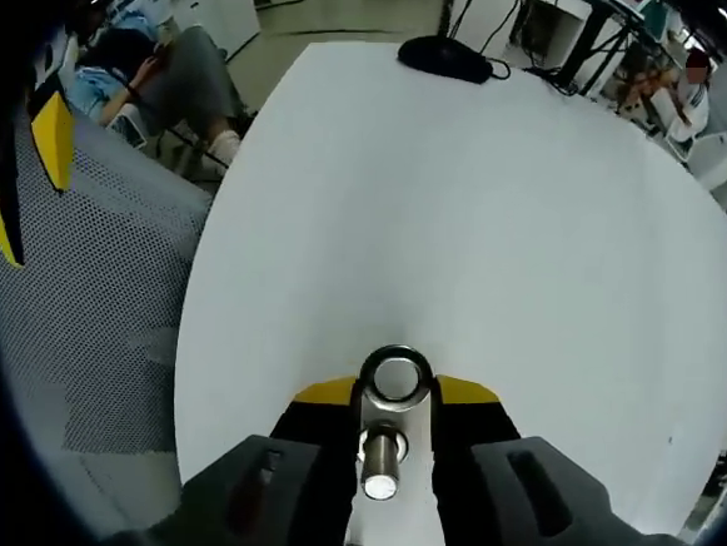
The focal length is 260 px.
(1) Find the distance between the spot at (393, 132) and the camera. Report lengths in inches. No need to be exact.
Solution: 9in
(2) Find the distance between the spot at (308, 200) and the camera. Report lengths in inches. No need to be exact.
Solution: 8in
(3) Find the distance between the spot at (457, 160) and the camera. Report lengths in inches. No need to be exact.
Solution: 8in
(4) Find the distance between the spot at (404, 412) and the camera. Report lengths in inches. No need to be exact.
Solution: 7in
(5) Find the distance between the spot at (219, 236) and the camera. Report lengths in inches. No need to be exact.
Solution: 8in
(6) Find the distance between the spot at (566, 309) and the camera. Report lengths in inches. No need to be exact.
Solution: 7in
